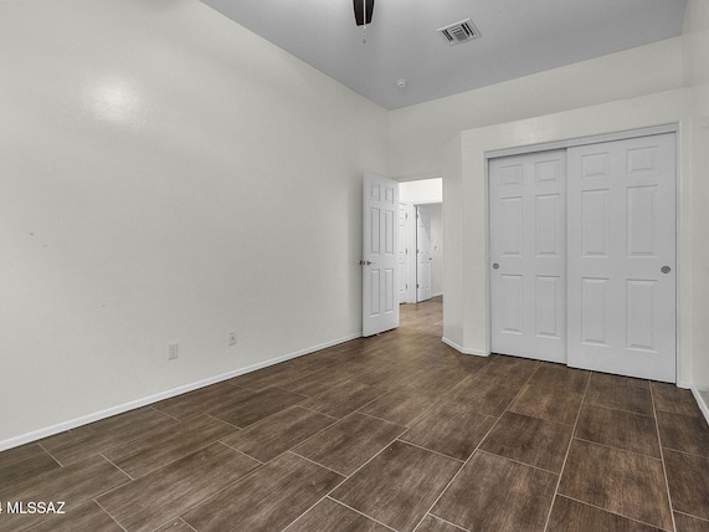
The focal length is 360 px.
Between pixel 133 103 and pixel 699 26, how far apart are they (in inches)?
164

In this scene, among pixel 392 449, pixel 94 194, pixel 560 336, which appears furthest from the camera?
pixel 560 336

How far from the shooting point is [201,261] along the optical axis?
304cm

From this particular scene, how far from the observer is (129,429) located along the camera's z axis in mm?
2333

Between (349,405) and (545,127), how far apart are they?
10.3 feet

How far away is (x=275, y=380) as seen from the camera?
321 centimetres

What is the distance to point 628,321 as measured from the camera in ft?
10.6

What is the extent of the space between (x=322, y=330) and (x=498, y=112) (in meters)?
3.39

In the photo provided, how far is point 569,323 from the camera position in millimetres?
3483

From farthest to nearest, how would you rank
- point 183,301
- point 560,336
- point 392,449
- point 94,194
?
point 560,336 → point 183,301 → point 94,194 → point 392,449

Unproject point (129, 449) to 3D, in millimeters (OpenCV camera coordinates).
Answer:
(-1303, 1063, 2097)

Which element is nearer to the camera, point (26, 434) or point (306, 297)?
point (26, 434)

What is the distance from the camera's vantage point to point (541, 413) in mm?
2509

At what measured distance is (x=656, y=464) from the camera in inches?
74.4

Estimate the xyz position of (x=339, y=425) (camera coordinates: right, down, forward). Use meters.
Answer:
(-0.10, 1.04, 2.35)

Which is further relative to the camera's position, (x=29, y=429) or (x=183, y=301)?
(x=183, y=301)

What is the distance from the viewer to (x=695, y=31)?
279 centimetres

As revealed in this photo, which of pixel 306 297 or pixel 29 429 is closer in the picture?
pixel 29 429

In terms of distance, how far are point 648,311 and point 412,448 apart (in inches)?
100

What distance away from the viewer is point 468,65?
4.00m

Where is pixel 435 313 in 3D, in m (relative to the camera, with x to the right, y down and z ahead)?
(1.48, 0.88, 6.63)

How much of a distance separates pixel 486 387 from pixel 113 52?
374cm

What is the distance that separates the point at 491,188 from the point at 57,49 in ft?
12.3
